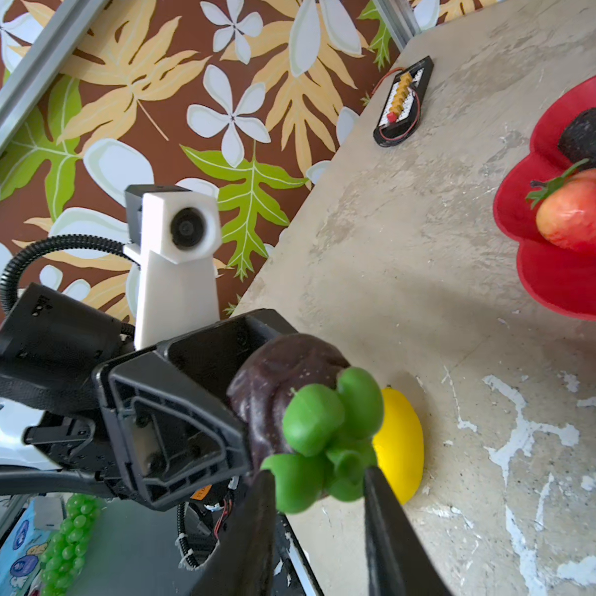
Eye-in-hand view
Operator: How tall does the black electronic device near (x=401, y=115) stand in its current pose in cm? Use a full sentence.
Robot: The black electronic device near (x=401, y=115) stands 2.6cm high.
